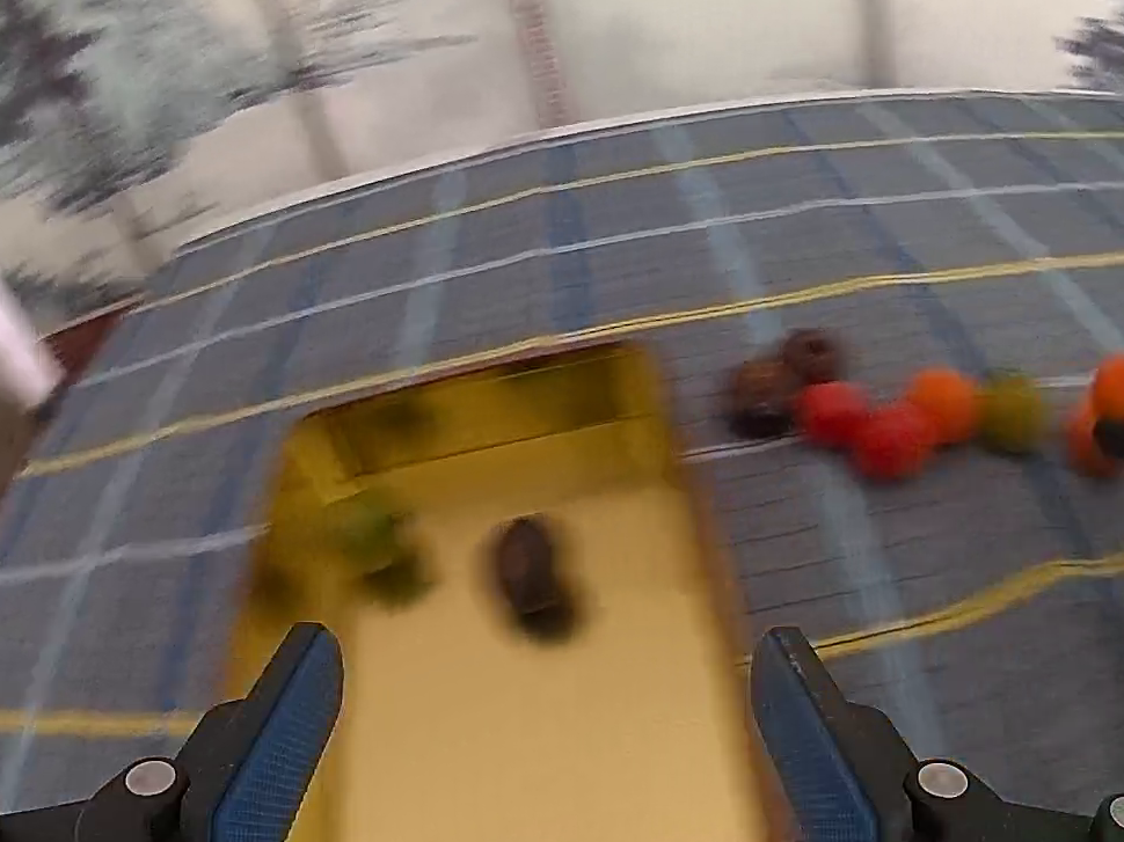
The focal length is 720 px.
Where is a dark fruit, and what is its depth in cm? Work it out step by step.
Location: (532, 572)
Edge pixels: (516, 517), (546, 639)
Apparent span = sqrt((546 - 516)**2 + (639 - 517)**2) = 126 px
Physical span ~ 5.0 cm
Distance = focal length * physical span / apparent span = 720 * 5.0 / 126 = 28.6 cm
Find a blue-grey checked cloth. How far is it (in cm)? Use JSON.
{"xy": [947, 219], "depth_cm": 42.0}
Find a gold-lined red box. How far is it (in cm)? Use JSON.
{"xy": [530, 763], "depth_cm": 23.7}
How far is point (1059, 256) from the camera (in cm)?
36.8
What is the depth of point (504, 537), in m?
0.277
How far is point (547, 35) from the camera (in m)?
0.882
